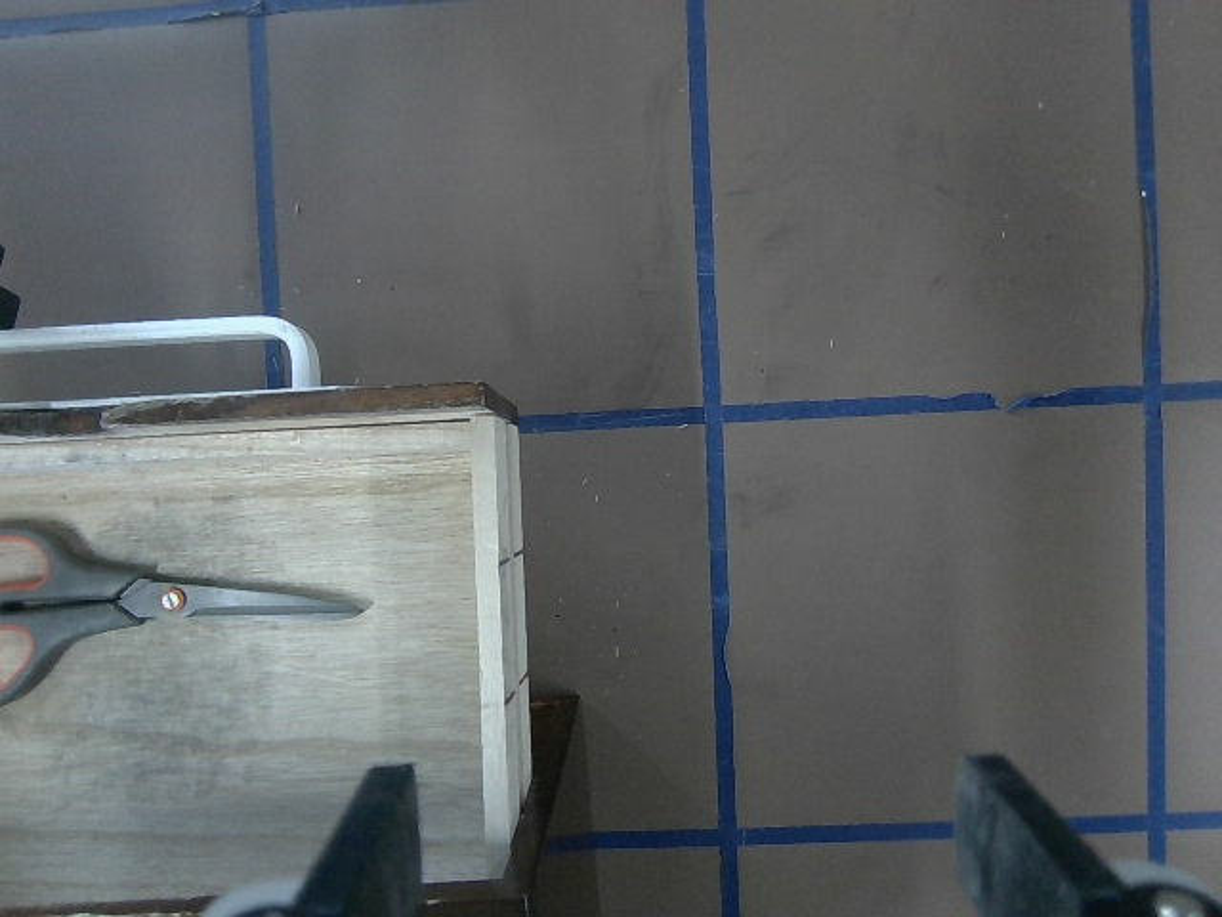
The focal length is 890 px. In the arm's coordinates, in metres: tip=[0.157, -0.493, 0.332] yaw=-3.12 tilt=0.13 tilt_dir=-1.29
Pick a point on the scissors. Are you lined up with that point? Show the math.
Scissors: pixel (65, 597)
Going straight down, the gripper lands at: (663, 575)
Error right in the picture ≈ -0.255 m
Error up in the picture ≈ 0.011 m (measured parallel to the ground, though from here the point appears below the landing spot)
Picture right, in the arm's axes = (cos(yaw), sin(yaw)) = (cos(-3.12), sin(-3.12)) = (-1.000, -0.022)
Picture up, in the arm's axes = (-sin(yaw), cos(yaw)) = (0.022, -1.000)
Move = error right × picture right + error up × picture up = -0.255 × (-1.000, -0.022) + 0.011 × (0.022, -1.000) = (0.255, -0.005) m
Target = tip + move = (0.157, -0.493) + (0.255, -0.005) = (0.412, -0.498) m
Distance to move = √(0.255² + (-0.005)²) = 0.255 m
Lined up (within 0.02 m)? 0.255 ≥ 0.02, so no
